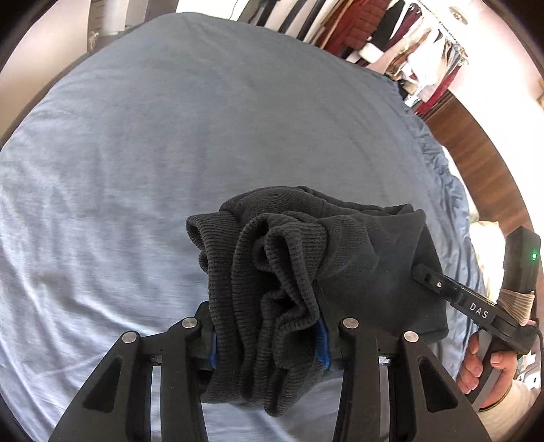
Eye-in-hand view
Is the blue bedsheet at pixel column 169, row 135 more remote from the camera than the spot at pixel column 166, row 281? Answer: Yes
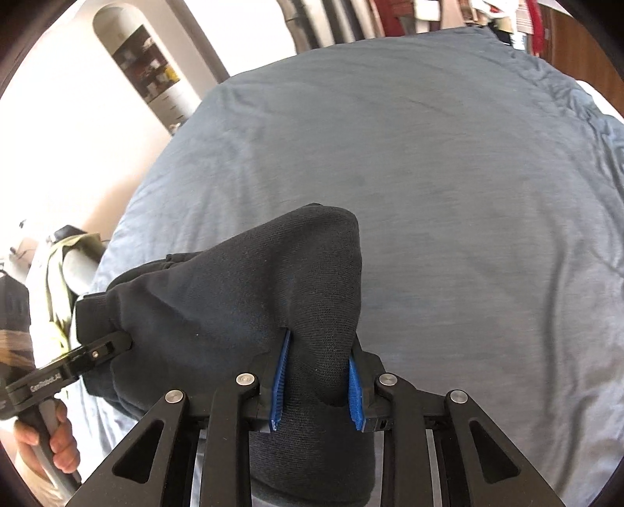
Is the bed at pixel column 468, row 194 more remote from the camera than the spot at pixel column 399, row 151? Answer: No
